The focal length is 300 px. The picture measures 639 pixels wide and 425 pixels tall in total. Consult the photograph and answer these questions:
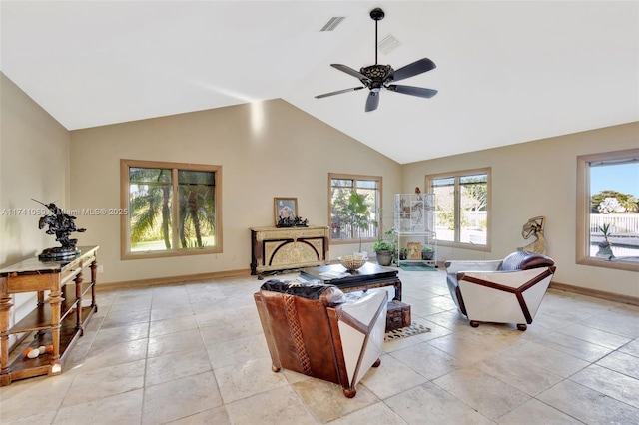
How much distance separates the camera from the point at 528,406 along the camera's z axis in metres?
2.09

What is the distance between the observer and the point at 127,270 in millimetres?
5191

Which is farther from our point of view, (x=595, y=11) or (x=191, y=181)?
(x=191, y=181)

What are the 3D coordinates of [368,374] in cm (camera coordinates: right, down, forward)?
(41, 133, 248)

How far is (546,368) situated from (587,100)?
364 cm

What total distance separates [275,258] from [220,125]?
9.29ft

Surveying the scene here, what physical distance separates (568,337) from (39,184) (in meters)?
6.22

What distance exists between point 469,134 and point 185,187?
5521 millimetres

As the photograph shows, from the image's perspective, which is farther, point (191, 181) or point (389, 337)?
point (191, 181)

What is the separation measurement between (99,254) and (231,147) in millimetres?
2934

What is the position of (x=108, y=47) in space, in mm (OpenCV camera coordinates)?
(-1946, -1523, 2789)

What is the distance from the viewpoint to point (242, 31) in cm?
317

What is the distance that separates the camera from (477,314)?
349 centimetres

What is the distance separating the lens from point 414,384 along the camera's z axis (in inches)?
92.5

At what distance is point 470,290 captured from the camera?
3.46 meters

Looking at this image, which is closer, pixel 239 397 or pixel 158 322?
pixel 239 397

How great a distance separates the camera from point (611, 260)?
15.0ft

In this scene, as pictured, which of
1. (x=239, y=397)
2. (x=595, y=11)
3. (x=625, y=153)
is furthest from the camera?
(x=625, y=153)

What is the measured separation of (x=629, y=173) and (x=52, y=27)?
700 cm

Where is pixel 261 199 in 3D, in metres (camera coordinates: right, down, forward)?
(-1.23, -0.28, 6.35)

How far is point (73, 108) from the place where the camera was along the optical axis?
393cm

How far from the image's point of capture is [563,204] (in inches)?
199

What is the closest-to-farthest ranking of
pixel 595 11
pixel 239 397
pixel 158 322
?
pixel 239 397 → pixel 595 11 → pixel 158 322
